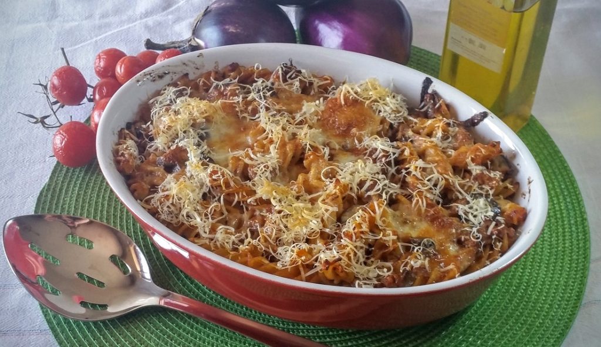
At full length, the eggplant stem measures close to 4.1 cm.
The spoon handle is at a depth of 48.5 cm.
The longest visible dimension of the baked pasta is 24.1 cm.
